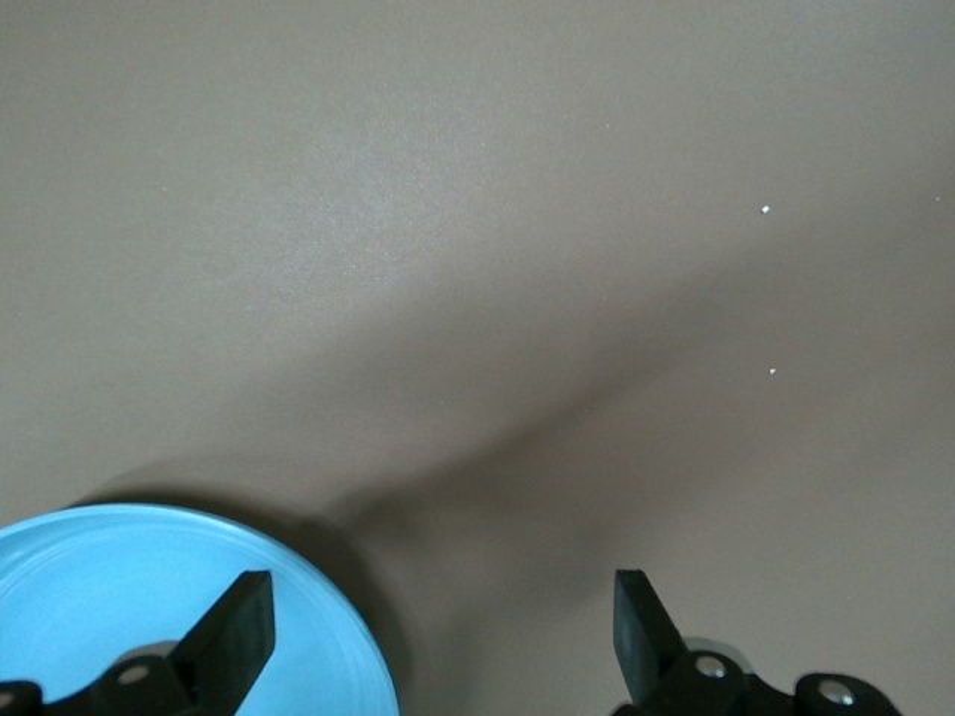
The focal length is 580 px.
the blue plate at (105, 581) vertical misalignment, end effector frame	down 0.029 metres
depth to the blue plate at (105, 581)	0.227 metres
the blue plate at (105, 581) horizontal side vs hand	left
